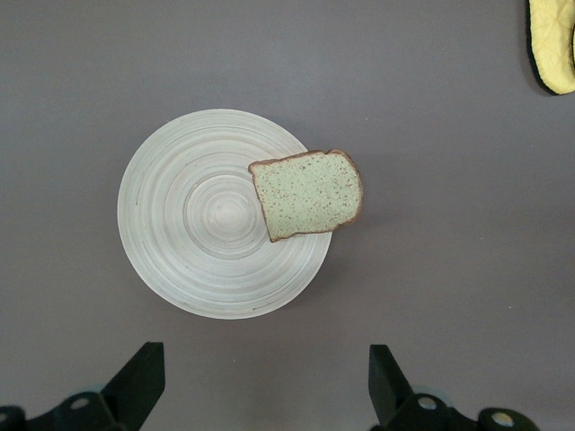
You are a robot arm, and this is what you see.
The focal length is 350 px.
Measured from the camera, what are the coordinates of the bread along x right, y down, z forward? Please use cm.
(2.7, -3.5, 46.4)
